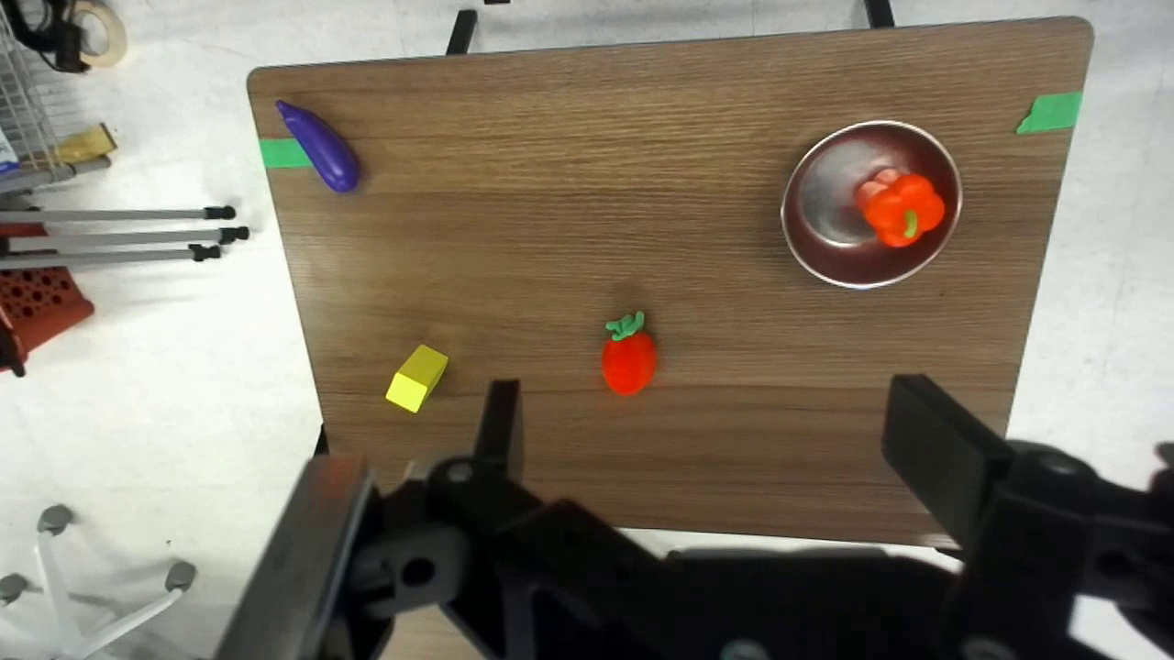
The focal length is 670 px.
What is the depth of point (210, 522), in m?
1.76
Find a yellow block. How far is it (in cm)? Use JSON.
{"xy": [416, 379], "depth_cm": 60.2}
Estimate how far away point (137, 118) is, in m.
1.32
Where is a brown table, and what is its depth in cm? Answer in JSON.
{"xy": [550, 238], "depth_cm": 57.0}
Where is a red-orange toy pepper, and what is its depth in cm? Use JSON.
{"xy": [904, 212], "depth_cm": 45.2}
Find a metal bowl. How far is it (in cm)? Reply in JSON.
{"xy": [825, 197], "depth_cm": 51.1}
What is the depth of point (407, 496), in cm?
11.5
